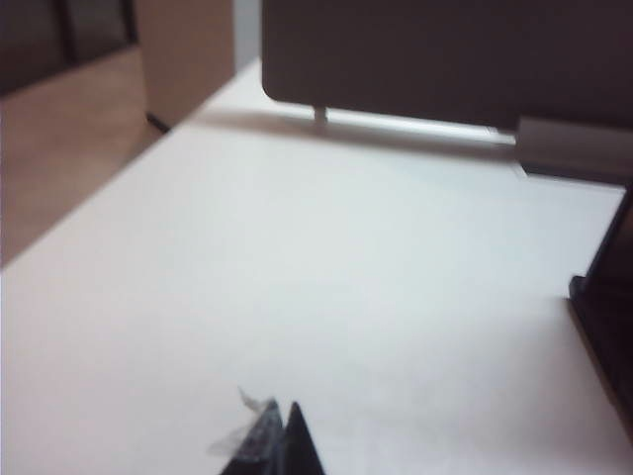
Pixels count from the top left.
[INFO] farther from viewpoint the grey divider seen at (445, 59) vs the spot at pixel (24, 215): the spot at pixel (24, 215)
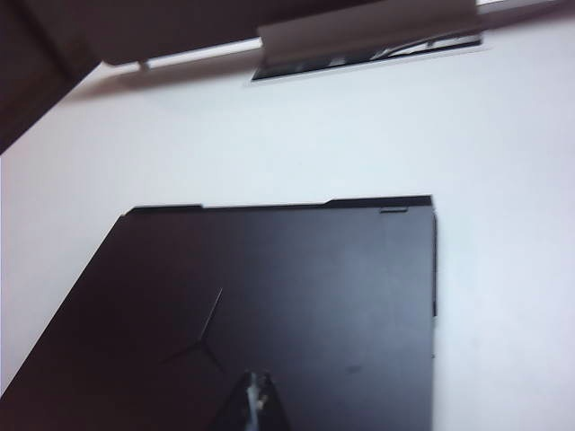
[INFO] farther from viewpoint the spot at pixel (515, 142) vs the spot at pixel (275, 364): the spot at pixel (515, 142)
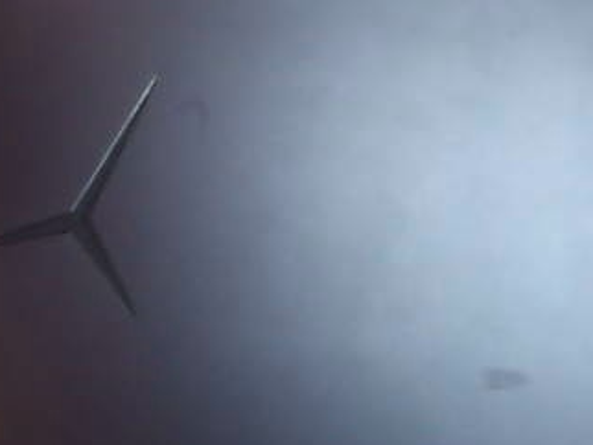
[INFO] farther from viewpoint the spot at pixel (437, 374) vs the spot at pixel (279, 103): the spot at pixel (279, 103)
